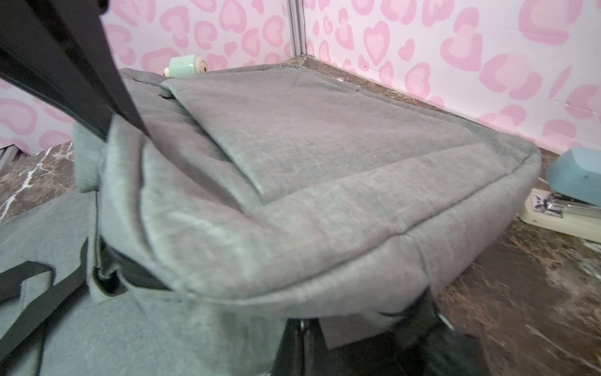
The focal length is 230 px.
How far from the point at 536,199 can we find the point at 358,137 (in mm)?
229

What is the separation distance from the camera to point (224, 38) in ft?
2.02

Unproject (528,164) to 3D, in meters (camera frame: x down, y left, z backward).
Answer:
(-0.015, -0.161, -0.163)

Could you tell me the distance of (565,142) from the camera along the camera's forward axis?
0.30 metres

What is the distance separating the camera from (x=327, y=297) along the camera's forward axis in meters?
0.08

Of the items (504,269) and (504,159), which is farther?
(504,269)

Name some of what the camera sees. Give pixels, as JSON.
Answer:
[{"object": "stapler", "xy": [591, 186]}]

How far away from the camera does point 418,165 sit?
122mm

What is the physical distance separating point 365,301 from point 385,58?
0.52m

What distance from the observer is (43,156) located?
18.17 inches

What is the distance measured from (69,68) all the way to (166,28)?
23.22 inches

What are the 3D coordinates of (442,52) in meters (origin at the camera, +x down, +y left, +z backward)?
(-0.212, -0.238, -0.390)

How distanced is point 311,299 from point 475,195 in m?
0.10

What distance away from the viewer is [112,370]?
0.511 ft

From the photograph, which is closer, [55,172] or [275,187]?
[275,187]

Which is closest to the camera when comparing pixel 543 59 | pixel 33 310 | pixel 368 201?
pixel 368 201

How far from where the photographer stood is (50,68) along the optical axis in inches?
3.54

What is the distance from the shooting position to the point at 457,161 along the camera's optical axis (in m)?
0.14
